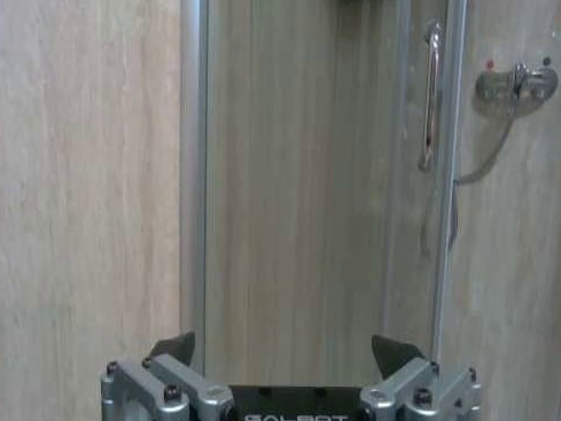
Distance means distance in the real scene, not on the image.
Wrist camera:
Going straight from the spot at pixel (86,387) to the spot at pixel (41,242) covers 7.5 in.
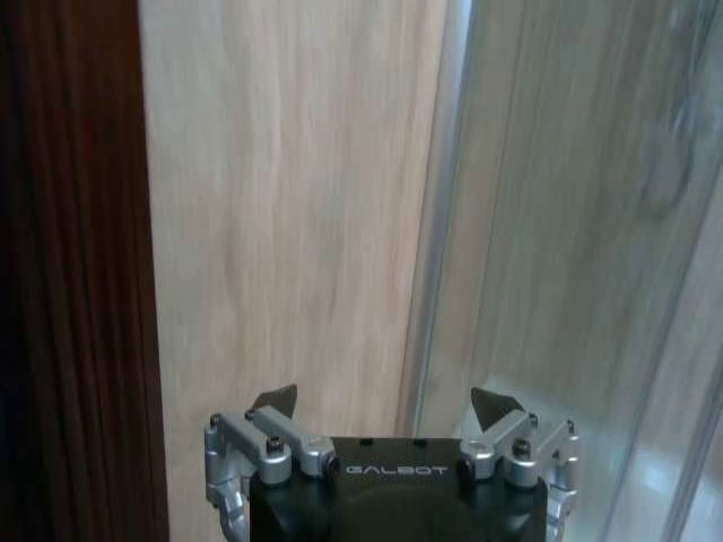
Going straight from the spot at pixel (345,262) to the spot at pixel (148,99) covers 11.2 in.
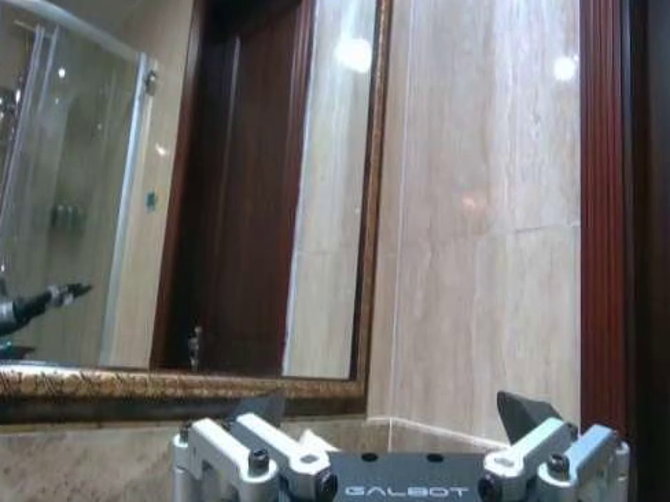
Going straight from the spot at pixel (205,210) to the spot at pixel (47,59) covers 36.0 in.
